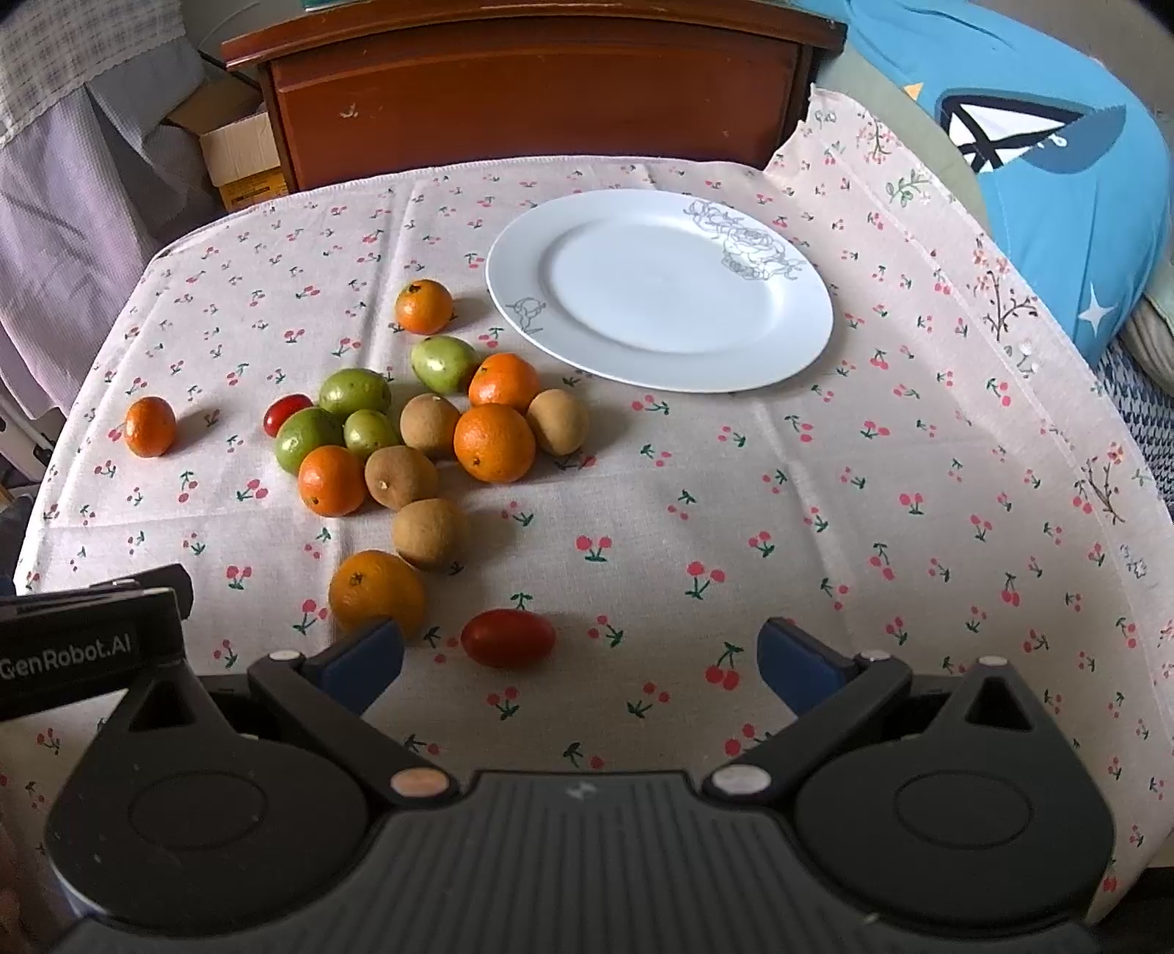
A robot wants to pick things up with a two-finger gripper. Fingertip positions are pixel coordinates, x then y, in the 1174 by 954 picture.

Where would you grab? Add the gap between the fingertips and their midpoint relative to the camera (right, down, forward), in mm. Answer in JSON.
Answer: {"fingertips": [[508, 591], [511, 701]], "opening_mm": 41, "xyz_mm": [-25, 53, 185]}

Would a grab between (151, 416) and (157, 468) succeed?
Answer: Yes

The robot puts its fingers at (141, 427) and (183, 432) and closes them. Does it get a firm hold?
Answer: Yes

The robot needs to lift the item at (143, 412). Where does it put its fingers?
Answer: [[111, 462], [208, 407]]

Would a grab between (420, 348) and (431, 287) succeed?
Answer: Yes

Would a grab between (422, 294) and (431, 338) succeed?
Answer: Yes

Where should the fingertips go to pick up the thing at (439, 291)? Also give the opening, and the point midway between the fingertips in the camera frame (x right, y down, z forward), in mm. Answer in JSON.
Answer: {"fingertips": [[386, 322], [464, 306]], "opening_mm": 44, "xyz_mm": [-85, -98, 278]}

